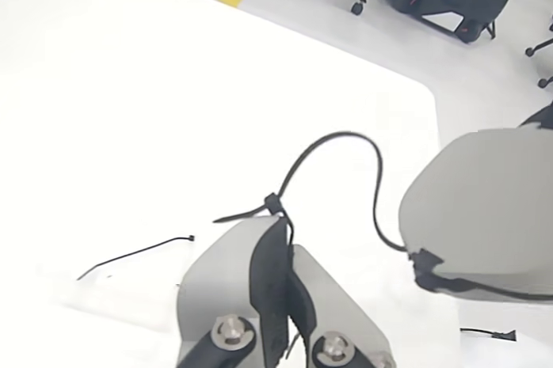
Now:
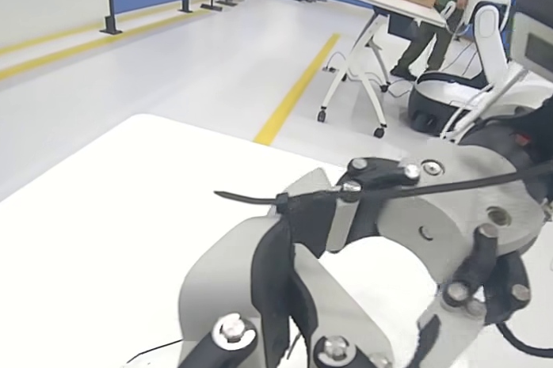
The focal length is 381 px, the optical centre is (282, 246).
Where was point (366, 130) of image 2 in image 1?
[343, 4]
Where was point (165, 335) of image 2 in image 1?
[127, 243]
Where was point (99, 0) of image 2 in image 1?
out of view
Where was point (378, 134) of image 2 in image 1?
[356, 10]
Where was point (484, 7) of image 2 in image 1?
out of view
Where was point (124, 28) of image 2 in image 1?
out of view
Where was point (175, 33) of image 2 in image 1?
out of view
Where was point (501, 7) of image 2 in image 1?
out of view
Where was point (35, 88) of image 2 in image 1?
out of view
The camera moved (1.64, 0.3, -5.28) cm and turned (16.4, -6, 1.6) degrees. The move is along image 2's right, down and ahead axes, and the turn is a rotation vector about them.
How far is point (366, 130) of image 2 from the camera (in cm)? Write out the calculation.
Match in image 1: (343, 4)
Lens distortion: small
Corrected for the turn = (343, 4) rotated by (-16.4, 6, -1.6) degrees = (370, 132)
Disparity in x = 370 - 366 = 4 px, too small to triangulate
Depth by eye ≈ 241.2 cm
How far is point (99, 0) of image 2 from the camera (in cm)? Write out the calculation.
Match in image 1: out of view, so can't triangulate
Depth by eye ≈ 270.3 cm
